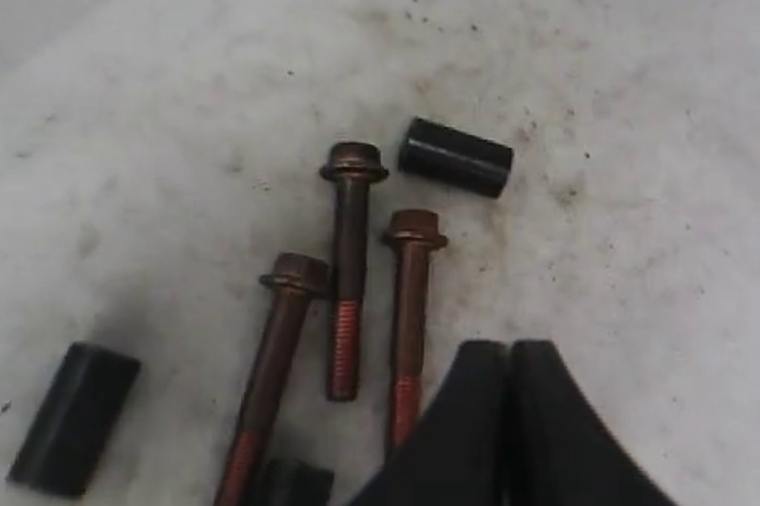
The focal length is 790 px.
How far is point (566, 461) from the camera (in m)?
0.083
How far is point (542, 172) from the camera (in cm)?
26.9
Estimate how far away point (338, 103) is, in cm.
25.6
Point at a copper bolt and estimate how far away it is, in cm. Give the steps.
Location: (352, 167)
Endpoints: (354, 143), (354, 399)
Apparent size = 399 - 143 = 256 px
Physical size ~ 7.4 cm
Depth = focal length * physical size / apparent size = 790 * 7.4 / 256 = 22.8 cm
